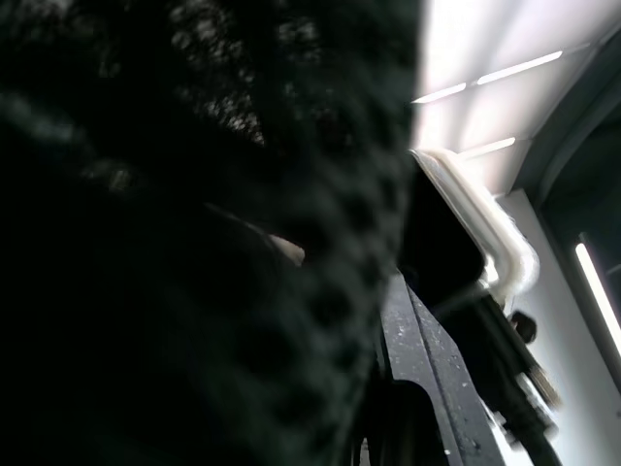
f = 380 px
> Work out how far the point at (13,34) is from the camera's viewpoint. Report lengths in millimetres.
62 mm
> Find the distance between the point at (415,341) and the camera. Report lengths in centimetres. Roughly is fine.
8 cm
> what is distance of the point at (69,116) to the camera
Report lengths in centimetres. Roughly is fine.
6 cm
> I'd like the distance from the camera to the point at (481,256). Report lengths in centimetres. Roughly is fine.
9 cm
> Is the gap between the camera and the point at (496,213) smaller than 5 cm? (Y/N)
N
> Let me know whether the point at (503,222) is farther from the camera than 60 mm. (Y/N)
Y
